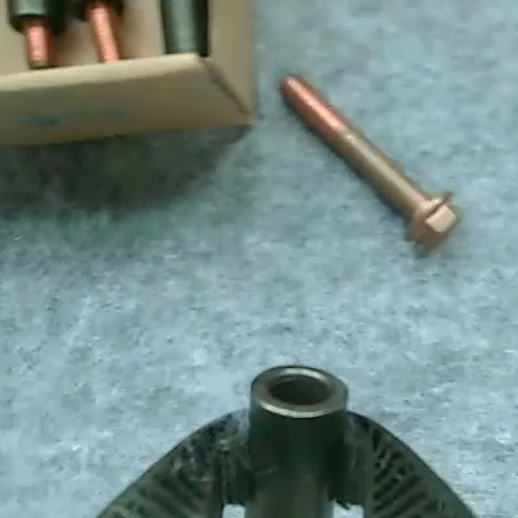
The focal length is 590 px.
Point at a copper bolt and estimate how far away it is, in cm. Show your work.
Position in the image: (367, 158)
Opposite edges: (289, 75), (447, 233)
Size in pixels = √((447 − 289)² + (233 − 75)²) = 223 px
Actual size ≈ 7.4 cm
Distance from the camera = focal length × actual size / size in pixels = 590 × 7.4 / 223 = 19.6 cm
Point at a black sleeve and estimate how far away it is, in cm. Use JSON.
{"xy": [291, 506], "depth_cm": 11.2}
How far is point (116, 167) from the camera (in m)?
0.212
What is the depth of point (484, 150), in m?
0.192
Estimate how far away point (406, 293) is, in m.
0.198
